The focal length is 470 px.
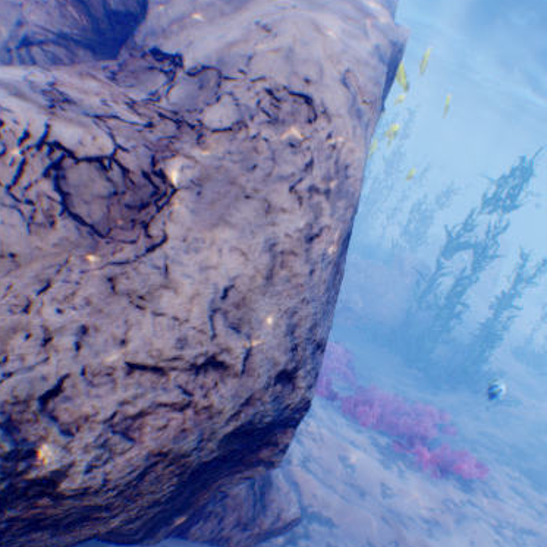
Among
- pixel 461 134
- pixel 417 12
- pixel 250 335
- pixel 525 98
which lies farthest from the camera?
pixel 461 134

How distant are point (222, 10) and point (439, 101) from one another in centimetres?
4999

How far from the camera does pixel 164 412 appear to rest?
11.1 feet

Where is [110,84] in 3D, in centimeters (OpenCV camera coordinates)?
(-142, -169, 470)

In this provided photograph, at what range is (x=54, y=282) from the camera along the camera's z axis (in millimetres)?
3605

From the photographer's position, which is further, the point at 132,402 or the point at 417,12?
the point at 417,12

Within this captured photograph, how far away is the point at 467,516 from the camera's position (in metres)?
8.45

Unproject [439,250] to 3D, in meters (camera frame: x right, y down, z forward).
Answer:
(12.57, -1.71, 33.97)

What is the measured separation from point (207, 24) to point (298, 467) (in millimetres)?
6196

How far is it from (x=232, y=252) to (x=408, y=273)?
1918 centimetres

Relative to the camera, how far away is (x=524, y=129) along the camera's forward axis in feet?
124

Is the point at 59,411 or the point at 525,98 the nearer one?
the point at 59,411

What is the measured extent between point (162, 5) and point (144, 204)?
2.52 metres

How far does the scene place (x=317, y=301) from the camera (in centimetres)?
391

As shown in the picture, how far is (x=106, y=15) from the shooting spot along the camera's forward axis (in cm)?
584

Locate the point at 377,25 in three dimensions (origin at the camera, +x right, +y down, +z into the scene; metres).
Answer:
(1.15, -2.63, 5.11)

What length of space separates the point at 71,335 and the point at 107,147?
1.42 metres

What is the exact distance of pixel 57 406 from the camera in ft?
10.6

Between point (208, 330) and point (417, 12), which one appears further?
point (417, 12)

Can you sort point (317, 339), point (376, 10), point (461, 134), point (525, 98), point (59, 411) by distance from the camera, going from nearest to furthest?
point (59, 411) → point (317, 339) → point (376, 10) → point (525, 98) → point (461, 134)

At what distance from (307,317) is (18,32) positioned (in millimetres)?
4519

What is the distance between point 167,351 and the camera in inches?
135

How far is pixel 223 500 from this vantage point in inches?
206
